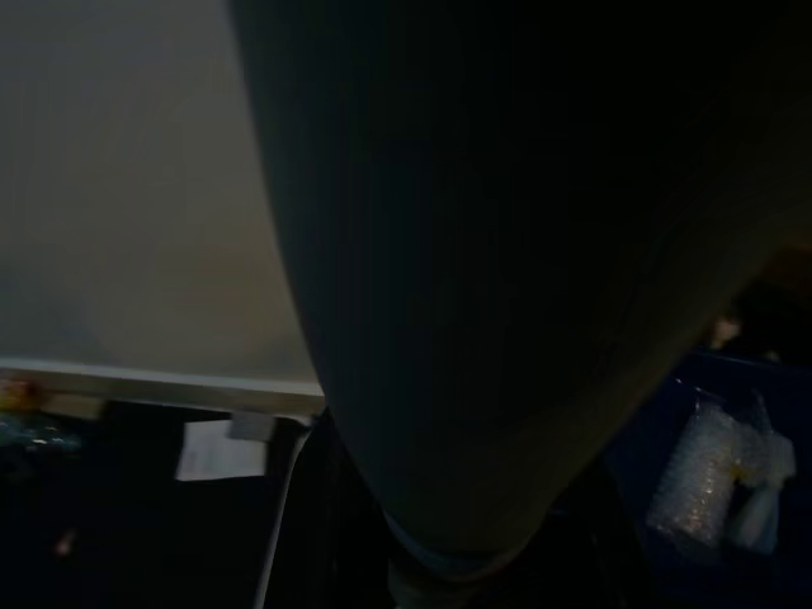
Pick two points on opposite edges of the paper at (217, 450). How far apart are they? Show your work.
Real size ≈ 13.5 cm
Opposite edges: (183, 450), (265, 450)
Apparent size = 265 - 183 = 82 px
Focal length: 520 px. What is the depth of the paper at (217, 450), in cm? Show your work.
Depth = focal length · real size / apparent size = 520 · 13.5 / 82 = 85.6 cm
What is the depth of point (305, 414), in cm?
84.5
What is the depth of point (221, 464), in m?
0.81
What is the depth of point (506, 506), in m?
0.06
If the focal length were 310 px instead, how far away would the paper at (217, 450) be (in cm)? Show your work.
Depth = focal length · real size / apparent size = 310 · 13.5 / 82 = 51.0 cm
